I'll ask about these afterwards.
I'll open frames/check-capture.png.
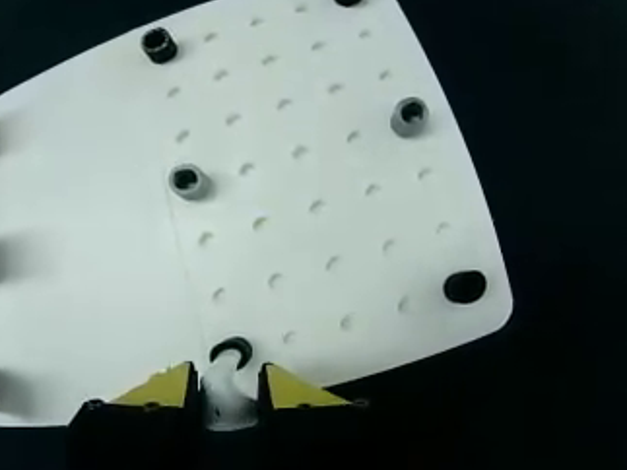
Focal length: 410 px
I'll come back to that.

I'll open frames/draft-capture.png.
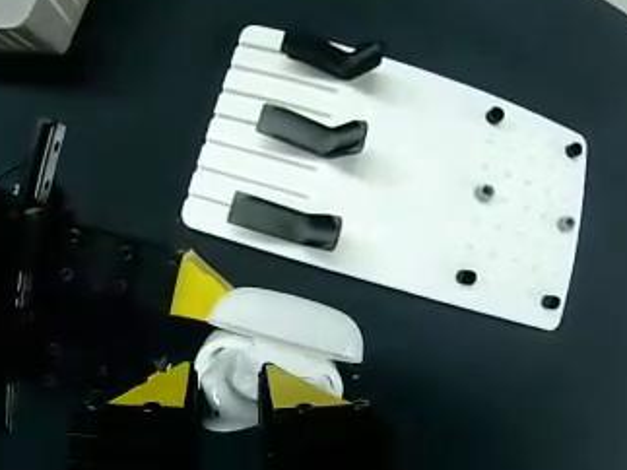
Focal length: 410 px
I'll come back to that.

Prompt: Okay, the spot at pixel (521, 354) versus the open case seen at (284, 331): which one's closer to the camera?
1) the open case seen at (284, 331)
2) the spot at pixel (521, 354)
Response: 1

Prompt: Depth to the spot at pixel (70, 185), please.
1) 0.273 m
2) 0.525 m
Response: 1

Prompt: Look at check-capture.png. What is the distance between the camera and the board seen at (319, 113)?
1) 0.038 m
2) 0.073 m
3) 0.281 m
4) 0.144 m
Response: 4

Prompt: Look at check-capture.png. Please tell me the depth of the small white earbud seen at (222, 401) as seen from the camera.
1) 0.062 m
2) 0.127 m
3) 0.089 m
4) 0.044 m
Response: 2

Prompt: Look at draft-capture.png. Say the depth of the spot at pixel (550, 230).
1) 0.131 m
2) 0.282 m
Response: 2

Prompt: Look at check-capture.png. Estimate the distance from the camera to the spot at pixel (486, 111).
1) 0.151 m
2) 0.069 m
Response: 1

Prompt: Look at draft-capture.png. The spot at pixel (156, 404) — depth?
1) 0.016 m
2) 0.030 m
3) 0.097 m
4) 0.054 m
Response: 3

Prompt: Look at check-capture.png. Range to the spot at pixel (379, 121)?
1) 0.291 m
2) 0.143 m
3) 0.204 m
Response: 2

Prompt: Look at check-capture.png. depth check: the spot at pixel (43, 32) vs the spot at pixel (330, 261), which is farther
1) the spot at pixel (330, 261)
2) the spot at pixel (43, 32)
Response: 2

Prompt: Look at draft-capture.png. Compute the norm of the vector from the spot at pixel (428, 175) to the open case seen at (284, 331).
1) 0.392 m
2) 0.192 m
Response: 2

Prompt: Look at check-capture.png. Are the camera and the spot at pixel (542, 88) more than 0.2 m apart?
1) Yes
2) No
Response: 2

